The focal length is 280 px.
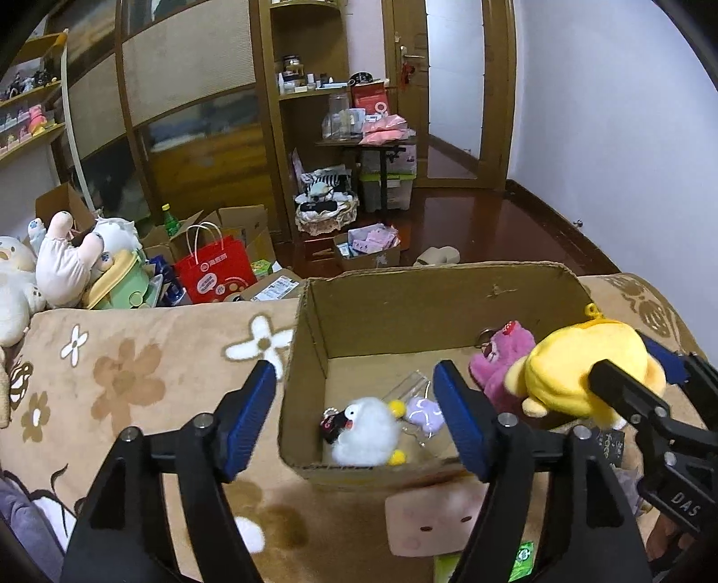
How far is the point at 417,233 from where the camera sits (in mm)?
1360

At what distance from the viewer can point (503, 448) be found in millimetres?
62

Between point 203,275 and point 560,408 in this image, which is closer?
point 560,408

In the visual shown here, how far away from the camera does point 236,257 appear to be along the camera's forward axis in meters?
0.822

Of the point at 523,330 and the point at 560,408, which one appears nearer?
the point at 560,408

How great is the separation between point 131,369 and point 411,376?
1.188 feet

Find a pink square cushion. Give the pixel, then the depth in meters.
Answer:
[431, 516], 0.128 meters

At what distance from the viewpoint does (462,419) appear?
81 mm

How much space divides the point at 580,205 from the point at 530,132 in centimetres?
65.9

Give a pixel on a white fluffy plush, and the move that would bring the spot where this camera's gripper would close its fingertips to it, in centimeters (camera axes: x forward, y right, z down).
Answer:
(366,431), offset (5.2, 0.8, 6.5)

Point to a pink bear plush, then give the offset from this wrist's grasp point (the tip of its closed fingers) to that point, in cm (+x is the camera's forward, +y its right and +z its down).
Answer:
(503, 359), offset (9.4, 13.6, 2.6)

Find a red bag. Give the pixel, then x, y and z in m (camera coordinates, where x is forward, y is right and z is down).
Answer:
(216, 274), at (0.793, -0.438, -0.060)

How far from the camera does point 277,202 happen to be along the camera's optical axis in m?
1.164

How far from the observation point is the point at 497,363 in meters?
0.228

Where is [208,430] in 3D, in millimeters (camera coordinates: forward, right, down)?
(67, -44, 41)

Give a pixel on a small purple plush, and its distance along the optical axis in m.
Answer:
[424,413], 0.223 m

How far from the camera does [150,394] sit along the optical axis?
25.2cm

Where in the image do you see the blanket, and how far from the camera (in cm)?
[126,372], 27.2 cm

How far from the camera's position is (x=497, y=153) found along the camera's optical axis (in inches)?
64.06

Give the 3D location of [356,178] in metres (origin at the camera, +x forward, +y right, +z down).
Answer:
(1.390, 0.002, -0.609)

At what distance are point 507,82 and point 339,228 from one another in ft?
5.311

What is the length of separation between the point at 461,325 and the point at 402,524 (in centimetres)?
18.8

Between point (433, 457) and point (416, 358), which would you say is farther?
point (416, 358)
